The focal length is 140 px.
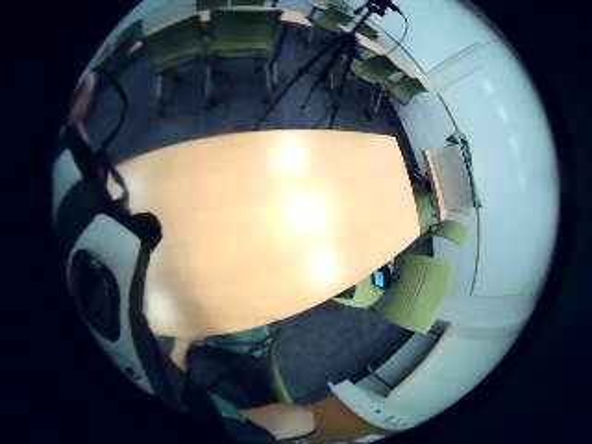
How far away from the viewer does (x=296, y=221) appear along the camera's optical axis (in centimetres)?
32.2

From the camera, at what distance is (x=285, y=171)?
321 mm

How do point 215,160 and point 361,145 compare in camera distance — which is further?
point 361,145

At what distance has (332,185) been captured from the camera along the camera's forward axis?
1.177 feet

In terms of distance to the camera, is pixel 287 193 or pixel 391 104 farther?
pixel 391 104

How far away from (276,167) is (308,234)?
0.568 ft

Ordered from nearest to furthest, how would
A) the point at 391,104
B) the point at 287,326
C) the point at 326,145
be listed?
the point at 326,145
the point at 287,326
the point at 391,104

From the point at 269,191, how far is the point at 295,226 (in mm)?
99

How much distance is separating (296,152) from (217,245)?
0.930ft

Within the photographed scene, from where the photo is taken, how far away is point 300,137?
0.339 meters

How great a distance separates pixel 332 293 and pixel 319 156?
0.365m

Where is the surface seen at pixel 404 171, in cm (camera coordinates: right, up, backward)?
(43.5, 17.9, -48.6)

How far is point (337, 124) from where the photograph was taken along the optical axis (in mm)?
1291

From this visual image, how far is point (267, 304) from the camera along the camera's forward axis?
283 mm

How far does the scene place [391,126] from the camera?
5.316 feet

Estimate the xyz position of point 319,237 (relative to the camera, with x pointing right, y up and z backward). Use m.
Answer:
(0.045, -0.059, -0.336)

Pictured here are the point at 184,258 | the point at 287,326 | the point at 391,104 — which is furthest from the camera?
the point at 391,104

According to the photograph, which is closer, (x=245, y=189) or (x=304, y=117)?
(x=245, y=189)

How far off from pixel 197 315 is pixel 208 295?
2.78 inches

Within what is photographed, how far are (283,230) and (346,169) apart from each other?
0.246 metres

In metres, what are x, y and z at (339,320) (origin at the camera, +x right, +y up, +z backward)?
(0.430, -1.191, -1.270)

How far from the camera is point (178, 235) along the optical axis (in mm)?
234

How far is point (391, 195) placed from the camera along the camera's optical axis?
43.7cm
